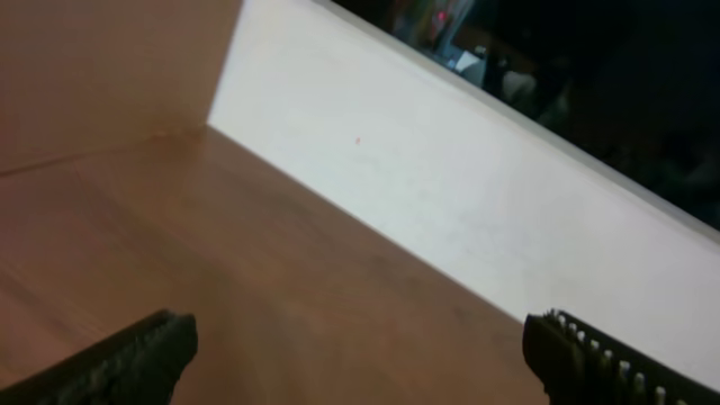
> How far away does the side panel near column 101, row 79 sit from the point where this was shot? Tell me briefly.
Roughly 22.2 in.
> Distance from camera to point column 240, row 192: does it exceed 10 in? Answer yes or no.
Yes
> From the camera's viewpoint, is point column 163, row 134 closer in than point column 642, row 375? Answer yes or no.
No
> Estimate the distance from the camera to point column 198, row 307. Answer in a sentence.
It's about 19.2 in away.
> In this picture, how far from the camera is point column 325, row 53? Tell me briefly.
Estimated at 29.4 in.
> Q: distance between the side panel near column 101, row 79 and point column 163, row 134? Tell me briefly.
8.2 in or so.
> Could you estimate how far point column 243, row 178 is from the camera? Answer in a sentence.
It's roughly 30.6 in from the lens.
> Find the depth of point column 525, row 239. Answer in a sentence.
Its depth is about 30.3 in.
